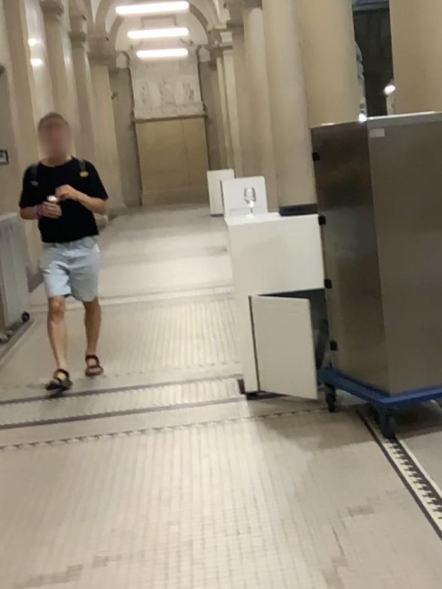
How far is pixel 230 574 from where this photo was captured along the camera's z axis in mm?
3375

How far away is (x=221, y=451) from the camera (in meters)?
4.76

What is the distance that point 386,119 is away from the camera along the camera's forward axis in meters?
4.62

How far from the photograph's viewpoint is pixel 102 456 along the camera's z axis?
4.87 meters

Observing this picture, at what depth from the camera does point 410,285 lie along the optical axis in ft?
15.4

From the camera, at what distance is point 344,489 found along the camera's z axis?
13.4ft

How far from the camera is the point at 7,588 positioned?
346 cm

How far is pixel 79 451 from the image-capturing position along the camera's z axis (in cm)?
499

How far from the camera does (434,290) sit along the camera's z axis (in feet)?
15.4
